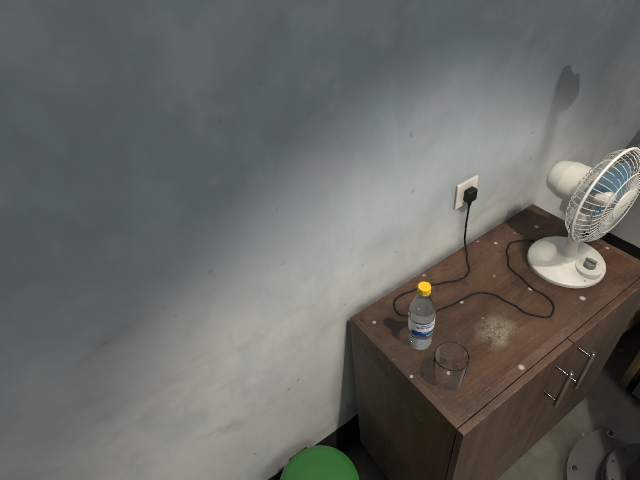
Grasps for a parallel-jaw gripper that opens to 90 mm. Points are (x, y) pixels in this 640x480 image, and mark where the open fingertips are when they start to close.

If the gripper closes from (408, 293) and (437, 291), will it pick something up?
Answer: Yes

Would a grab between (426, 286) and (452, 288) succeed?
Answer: No

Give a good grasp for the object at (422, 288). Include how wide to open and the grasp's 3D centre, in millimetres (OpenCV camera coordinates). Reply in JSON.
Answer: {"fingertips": [[412, 294], [434, 296]], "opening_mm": 51, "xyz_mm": [246, 131, 1057]}

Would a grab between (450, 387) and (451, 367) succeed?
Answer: Yes

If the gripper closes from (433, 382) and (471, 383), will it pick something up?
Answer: No

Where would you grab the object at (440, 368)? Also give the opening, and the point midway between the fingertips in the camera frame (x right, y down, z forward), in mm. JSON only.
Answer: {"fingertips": [[430, 369], [466, 379]], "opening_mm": 83, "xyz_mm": [299, 313, 1035]}

